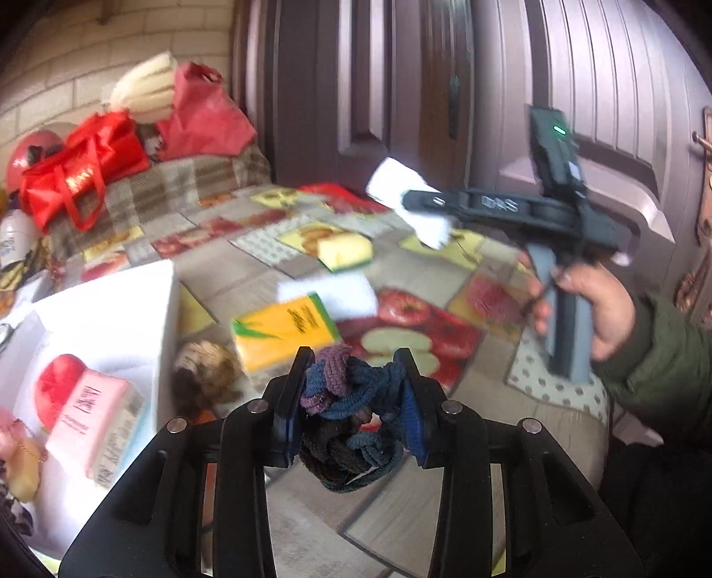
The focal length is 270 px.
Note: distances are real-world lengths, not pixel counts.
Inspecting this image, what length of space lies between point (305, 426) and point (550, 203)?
181 millimetres

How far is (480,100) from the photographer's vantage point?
458 mm

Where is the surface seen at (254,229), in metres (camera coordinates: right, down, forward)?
(-0.171, -0.108, 0.450)

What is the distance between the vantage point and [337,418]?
83 mm

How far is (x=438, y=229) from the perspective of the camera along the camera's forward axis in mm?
226

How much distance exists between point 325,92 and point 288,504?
1.06 m

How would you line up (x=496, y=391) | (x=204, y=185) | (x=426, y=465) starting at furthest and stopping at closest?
(x=204, y=185) > (x=496, y=391) > (x=426, y=465)

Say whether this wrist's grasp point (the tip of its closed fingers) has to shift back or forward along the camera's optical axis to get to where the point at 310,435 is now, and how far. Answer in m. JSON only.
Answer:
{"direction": "back", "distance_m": 0.044}

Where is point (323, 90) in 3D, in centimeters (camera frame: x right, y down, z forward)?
(-10.1, -71.5, 78.6)

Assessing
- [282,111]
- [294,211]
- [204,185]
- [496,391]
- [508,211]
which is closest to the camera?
[508,211]

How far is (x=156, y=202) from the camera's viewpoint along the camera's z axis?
597 mm

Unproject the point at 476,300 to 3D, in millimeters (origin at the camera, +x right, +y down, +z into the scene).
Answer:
(138, 10, 281)

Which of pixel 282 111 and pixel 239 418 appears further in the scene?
pixel 282 111

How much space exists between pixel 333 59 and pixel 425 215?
2.911ft

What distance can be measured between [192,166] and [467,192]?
0.77 metres

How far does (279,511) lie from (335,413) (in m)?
0.09

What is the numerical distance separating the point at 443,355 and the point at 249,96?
1016 mm

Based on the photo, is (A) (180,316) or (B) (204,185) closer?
(A) (180,316)

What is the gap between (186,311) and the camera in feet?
0.84

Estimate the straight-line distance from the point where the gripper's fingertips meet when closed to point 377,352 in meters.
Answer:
0.09

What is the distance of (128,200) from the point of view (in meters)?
0.53

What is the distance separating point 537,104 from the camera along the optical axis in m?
0.42

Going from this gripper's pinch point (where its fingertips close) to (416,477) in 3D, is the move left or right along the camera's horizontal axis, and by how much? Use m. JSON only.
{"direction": "right", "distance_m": 0.038}

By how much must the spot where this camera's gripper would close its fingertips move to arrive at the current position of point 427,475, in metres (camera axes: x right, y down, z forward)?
(0.046, 0.076, 0.002)

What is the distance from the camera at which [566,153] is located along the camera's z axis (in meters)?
0.13

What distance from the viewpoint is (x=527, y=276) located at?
32.4 centimetres

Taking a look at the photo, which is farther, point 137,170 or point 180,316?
point 137,170
